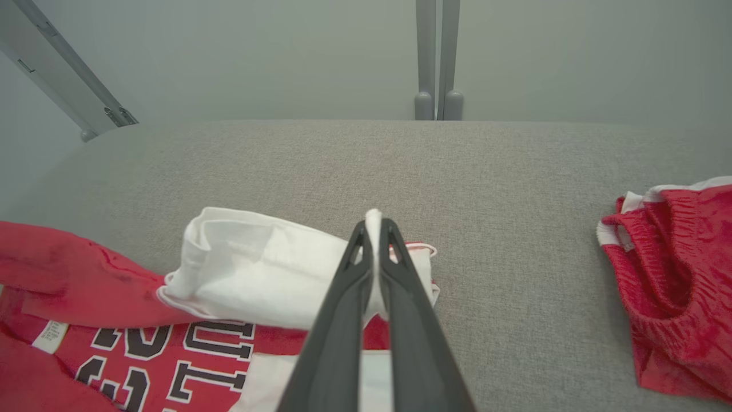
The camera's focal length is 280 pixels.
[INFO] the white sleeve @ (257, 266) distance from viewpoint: 12 centimeters
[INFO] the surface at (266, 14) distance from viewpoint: 58 centimeters
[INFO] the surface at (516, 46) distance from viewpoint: 52 centimeters
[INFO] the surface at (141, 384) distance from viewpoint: 21 centimeters
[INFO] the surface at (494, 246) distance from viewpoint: 23 centimeters
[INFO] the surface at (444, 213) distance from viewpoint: 26 centimeters
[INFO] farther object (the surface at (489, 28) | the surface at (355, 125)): the surface at (489, 28)
